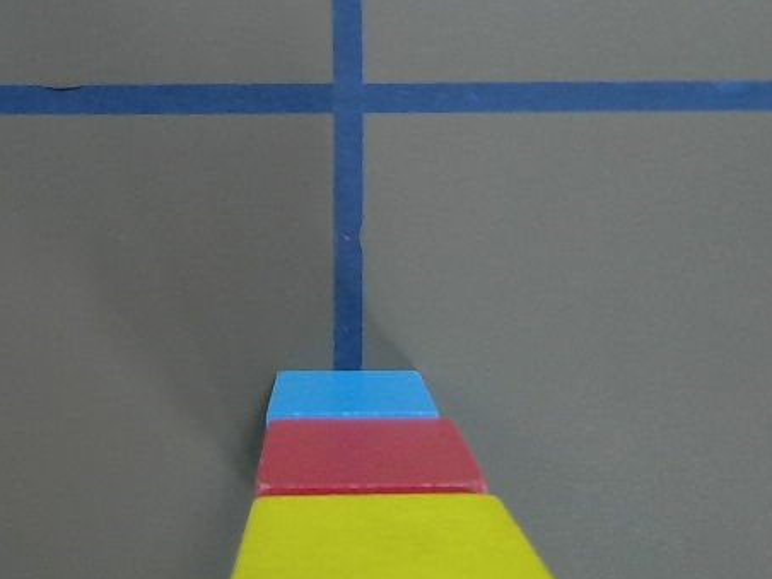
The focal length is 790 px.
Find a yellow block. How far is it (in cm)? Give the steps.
Location: (323, 552)
Edge pixels: (239, 552), (535, 552)
Size in pixels = 535 - 239 = 296 px
Real size: about 5.2 cm
Distance = focal length * real size / size in pixels = 790 * 5.2 / 296 = 13.9 cm
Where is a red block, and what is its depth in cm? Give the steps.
Location: (316, 456)
Edge pixels: (261, 457), (471, 454)
Size in pixels = sqrt((471 - 261)^2 + (457 - 454)^2) = 210 px
Real size: about 5.0 cm
Distance = focal length * real size / size in pixels = 790 * 5.0 / 210 = 18.8 cm
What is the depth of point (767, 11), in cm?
26.2
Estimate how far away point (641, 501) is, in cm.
26.9
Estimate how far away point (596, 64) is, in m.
0.263
